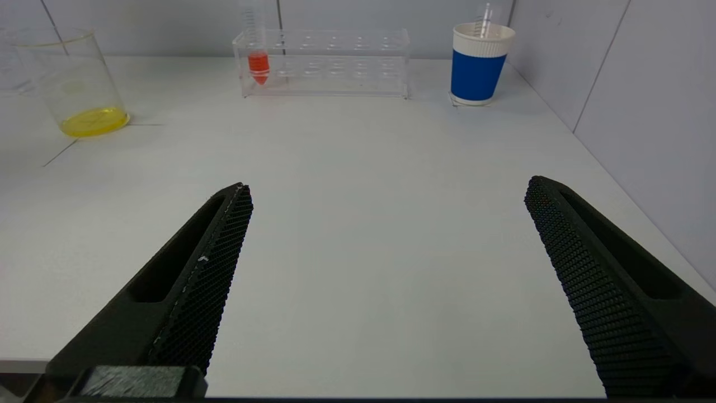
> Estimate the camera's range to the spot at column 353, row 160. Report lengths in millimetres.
around 393mm
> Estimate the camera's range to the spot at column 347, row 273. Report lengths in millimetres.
around 273mm
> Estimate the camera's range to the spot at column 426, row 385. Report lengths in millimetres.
around 210mm
